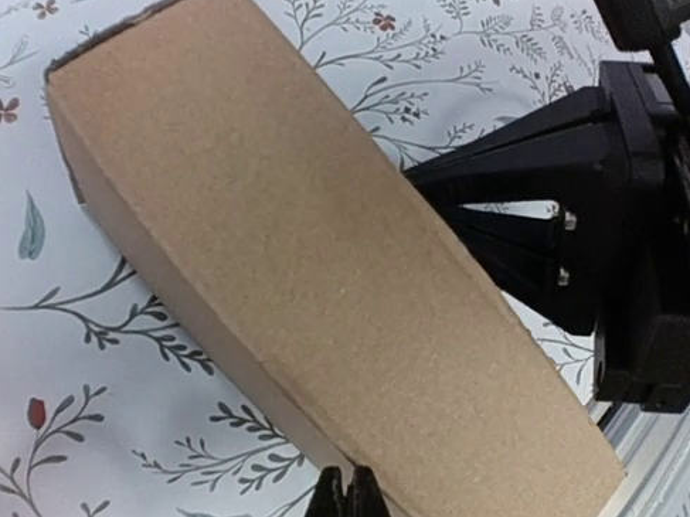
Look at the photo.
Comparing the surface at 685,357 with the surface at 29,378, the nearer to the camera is the surface at 685,357.
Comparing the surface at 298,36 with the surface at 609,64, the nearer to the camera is the surface at 609,64.
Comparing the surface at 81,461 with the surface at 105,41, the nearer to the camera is the surface at 105,41.
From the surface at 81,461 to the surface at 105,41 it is 14.1 centimeters.
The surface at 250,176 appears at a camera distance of 10.3 centimeters.
